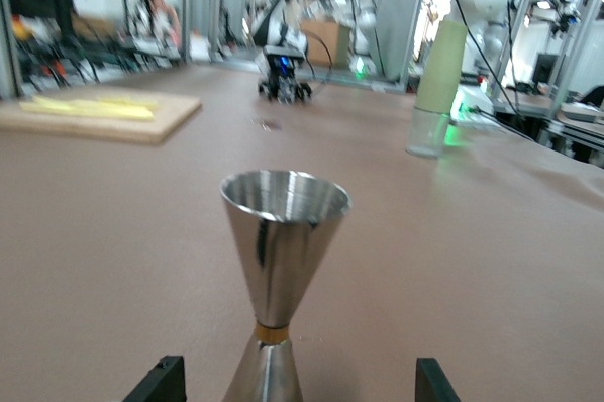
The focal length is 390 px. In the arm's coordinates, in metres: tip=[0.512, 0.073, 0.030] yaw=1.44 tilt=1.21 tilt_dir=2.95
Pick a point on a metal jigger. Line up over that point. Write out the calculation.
Metal jigger: at (310, 204)
Spot straight below the gripper: (301, 364)
Offset right in the picture: about -0.005 m (measured in the arm's xy plane; from this camera angle, the point appears right of the landing spot)
Offset up in the picture: about 0.027 m
Picture right, in the arm's axes = (cos(yaw), sin(yaw)) = (cos(1.44), sin(1.44)) = (0.130, 0.991)
Picture up, in the arm's axes = (-sin(yaw), cos(yaw)) = (-0.991, 0.130)
Move = offset right * picture right + offset up * picture up = -0.005 * (0.130, 0.991) + 0.027 * (-0.991, 0.130) = (-0.027, -0.001) m
Target = tip + move = (0.512, 0.073) + (-0.027, -0.001) = (0.485, 0.072) m
Distance to move = sqrt((-0.027)^2 + (-0.001)^2) = 0.027 m
Lined up before moving (within 0.02 m)? 0.027 >= 0.02, so no
